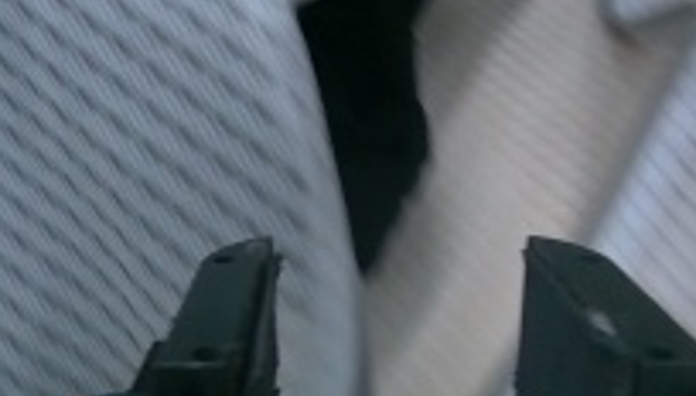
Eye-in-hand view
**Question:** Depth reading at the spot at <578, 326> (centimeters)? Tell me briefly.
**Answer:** Somewhere near 8.3 centimetres.

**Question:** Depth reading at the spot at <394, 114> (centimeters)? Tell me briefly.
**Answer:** Somewhere near 22.4 centimetres.

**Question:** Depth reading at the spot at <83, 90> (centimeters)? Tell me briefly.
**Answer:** Somewhere near 15.3 centimetres.

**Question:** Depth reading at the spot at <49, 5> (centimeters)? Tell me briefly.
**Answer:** Somewhere near 15.3 centimetres.

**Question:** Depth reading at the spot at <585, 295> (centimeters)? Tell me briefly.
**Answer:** Somewhere near 8.6 centimetres.

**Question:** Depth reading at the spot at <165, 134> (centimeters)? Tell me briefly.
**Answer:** Somewhere near 15.3 centimetres.

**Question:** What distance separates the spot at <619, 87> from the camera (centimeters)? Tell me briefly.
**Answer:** 22.2 centimetres from the camera.

